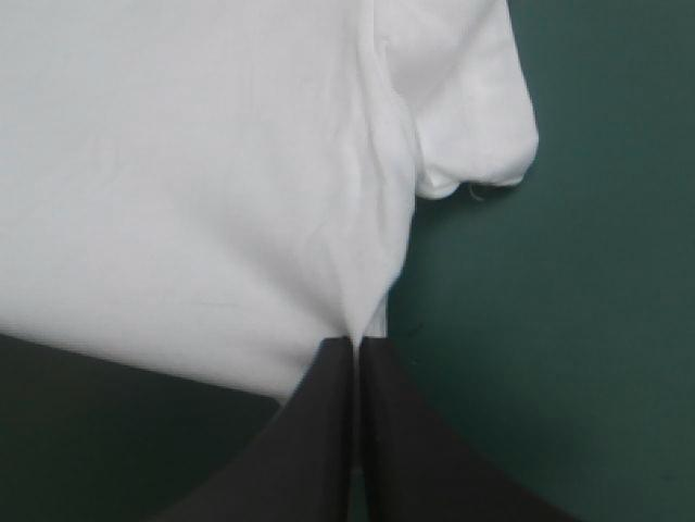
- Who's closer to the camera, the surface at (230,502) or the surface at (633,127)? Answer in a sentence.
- Out of the surface at (230,502) and the surface at (633,127), closest to the camera is the surface at (230,502).
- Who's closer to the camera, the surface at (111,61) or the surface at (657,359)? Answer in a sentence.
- Out of the surface at (111,61) and the surface at (657,359), closest to the camera is the surface at (657,359).
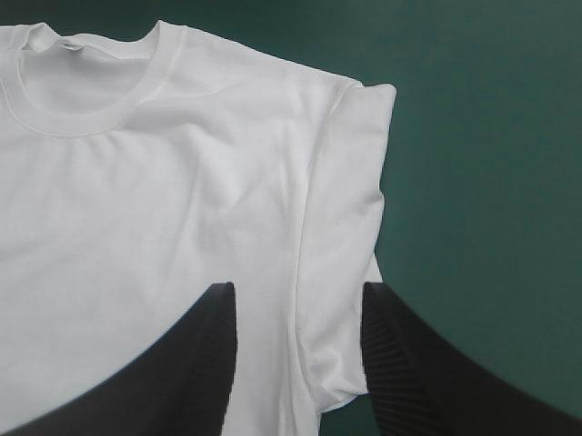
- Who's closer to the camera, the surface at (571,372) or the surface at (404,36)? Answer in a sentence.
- Out of the surface at (571,372) and the surface at (404,36), closest to the camera is the surface at (571,372).
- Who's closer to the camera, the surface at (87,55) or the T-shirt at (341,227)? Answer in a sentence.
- Out of the surface at (87,55) and the T-shirt at (341,227), closest to the camera is the T-shirt at (341,227).
